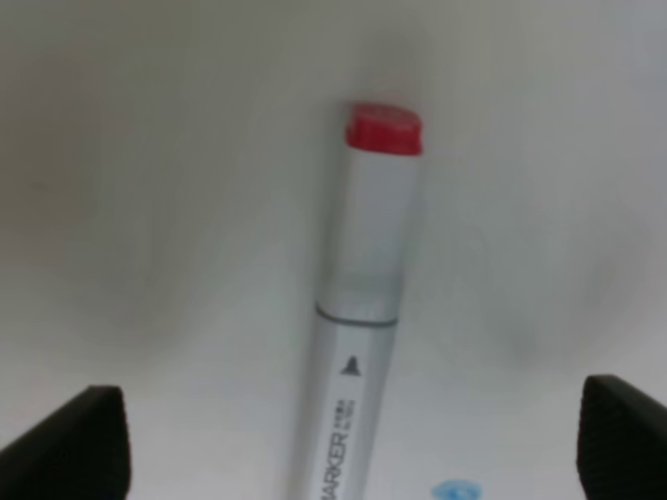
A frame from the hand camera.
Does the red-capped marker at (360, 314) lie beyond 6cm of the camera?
Yes
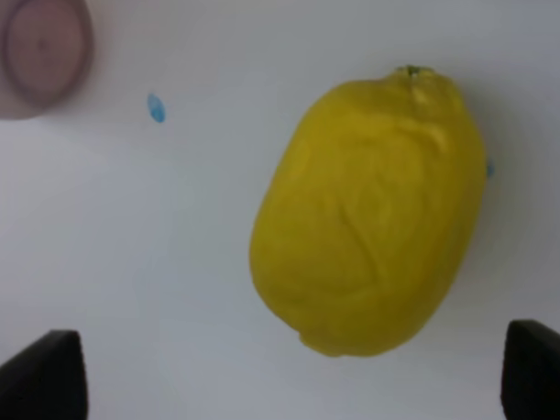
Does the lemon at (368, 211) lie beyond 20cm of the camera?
No
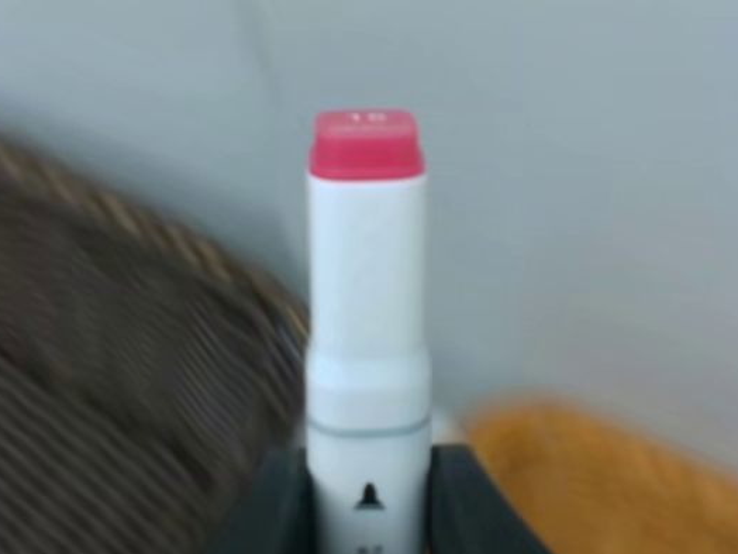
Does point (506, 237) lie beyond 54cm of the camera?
No
